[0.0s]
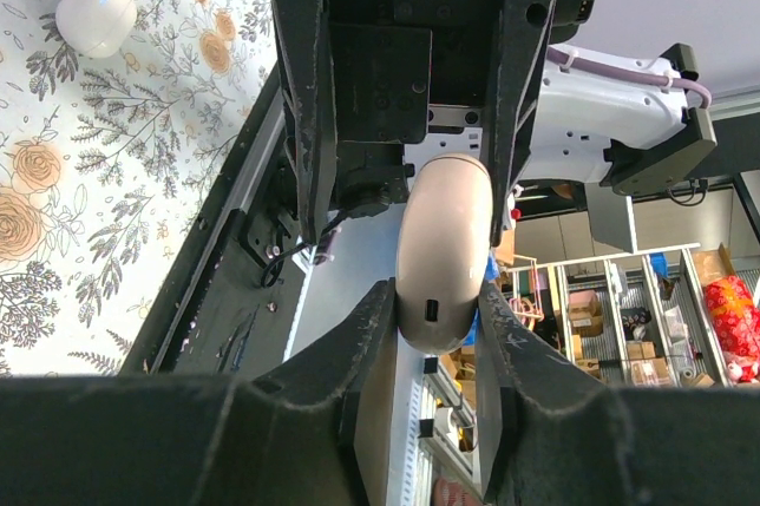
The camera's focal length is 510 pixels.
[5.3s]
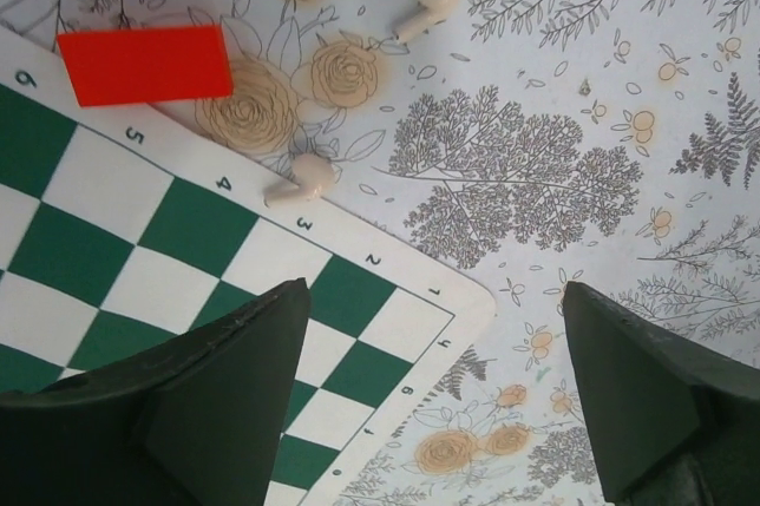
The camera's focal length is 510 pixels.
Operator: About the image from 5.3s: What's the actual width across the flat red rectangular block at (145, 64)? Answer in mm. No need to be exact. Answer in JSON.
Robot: {"estimate_mm": 25}
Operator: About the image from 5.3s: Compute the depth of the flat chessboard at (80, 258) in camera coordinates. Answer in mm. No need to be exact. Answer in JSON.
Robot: {"estimate_mm": 212}
